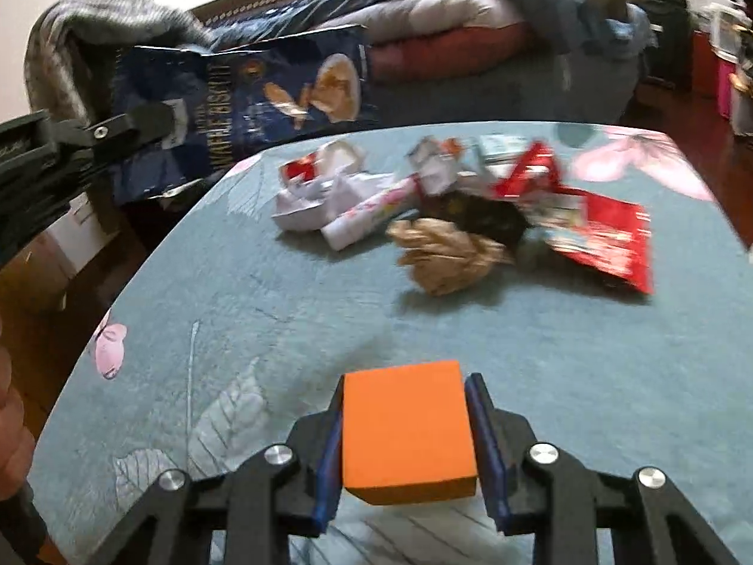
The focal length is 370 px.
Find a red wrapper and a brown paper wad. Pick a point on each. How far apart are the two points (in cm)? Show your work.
Red wrapper: at (609, 236), depth ≈ 21.3 cm
Brown paper wad: at (448, 254), depth ≈ 20.1 cm
Difference in the image plane ≈ 10.9 cm
Depth difference = 21.3 − 20.1 = 1.2 cm
Distance = √(difference in the image plane² + depth difference²) = √(10.9² + 1.2²) = 11.0 cm
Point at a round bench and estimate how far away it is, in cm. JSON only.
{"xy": [531, 349], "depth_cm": 17.8}
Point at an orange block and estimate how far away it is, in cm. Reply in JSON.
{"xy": [409, 430], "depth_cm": 9.1}
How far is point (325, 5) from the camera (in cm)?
63.5
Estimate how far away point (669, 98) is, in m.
1.71
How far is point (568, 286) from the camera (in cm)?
20.1
